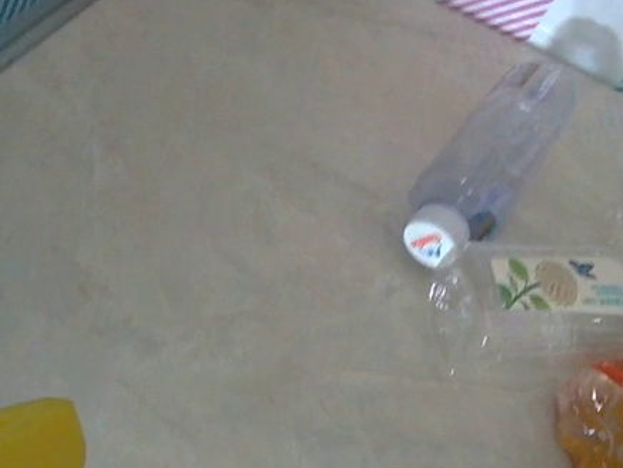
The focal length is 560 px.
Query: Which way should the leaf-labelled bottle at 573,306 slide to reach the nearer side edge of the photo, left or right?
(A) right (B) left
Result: (A)
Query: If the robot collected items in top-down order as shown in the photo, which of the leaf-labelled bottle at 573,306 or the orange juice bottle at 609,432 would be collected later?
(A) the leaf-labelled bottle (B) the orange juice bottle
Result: (B)
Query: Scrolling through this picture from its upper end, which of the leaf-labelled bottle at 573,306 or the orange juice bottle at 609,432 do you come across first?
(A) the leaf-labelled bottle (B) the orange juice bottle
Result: (A)
